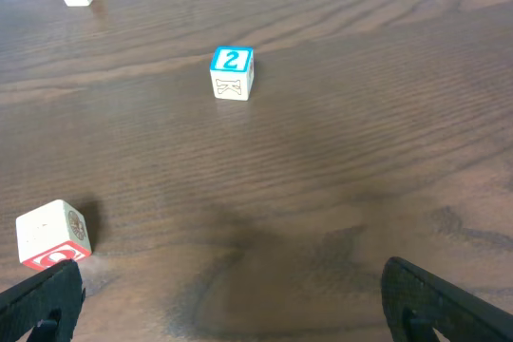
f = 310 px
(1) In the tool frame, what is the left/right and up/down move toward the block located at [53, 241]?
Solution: left 4.0 inches, down 1.6 inches
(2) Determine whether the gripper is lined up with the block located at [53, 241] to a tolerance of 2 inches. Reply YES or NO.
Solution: NO
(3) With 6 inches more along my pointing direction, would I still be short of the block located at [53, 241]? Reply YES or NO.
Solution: NO
